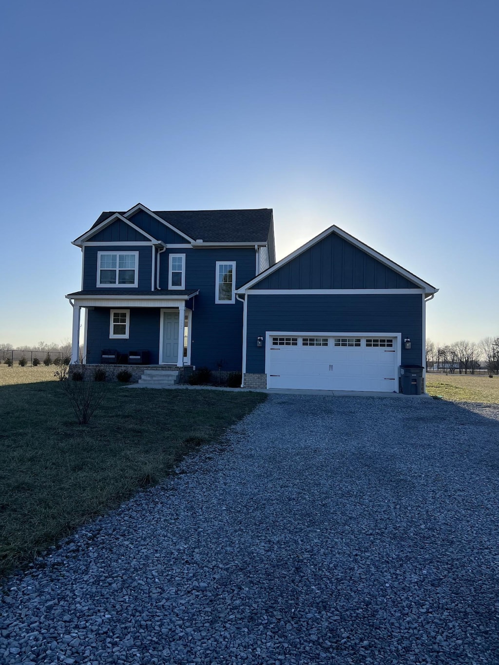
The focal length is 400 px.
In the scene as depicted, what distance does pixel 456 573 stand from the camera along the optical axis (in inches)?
118

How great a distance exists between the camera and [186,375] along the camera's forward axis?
17.5 meters

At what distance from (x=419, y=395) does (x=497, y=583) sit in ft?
42.3

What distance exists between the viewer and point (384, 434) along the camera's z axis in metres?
8.24

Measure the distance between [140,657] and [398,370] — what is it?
15.1m

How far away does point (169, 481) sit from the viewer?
4.98 m

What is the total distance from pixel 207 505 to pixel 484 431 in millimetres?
7075

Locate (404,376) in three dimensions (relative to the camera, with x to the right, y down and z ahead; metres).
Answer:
(5.93, 1.69, 15.22)

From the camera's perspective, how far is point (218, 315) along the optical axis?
18.8m

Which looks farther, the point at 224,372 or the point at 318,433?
the point at 224,372

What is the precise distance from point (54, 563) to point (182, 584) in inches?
39.9

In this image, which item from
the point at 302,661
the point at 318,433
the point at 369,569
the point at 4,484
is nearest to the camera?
the point at 302,661

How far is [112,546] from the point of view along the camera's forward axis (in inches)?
128

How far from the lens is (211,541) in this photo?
11.2 feet

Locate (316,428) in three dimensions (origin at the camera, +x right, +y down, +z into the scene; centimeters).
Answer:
(146, 208, 860)

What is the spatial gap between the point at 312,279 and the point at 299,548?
45.5 feet

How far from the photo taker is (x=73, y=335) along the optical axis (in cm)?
1784

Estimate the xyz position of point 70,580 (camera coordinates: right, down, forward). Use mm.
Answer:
(-1220, 1695, 2723)

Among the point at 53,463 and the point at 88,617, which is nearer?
the point at 88,617

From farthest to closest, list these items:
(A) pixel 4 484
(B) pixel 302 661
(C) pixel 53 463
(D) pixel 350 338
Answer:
(D) pixel 350 338 > (C) pixel 53 463 > (A) pixel 4 484 > (B) pixel 302 661

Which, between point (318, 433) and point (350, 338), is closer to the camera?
point (318, 433)

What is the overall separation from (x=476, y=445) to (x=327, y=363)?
29.3 feet

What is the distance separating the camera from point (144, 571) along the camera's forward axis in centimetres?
288
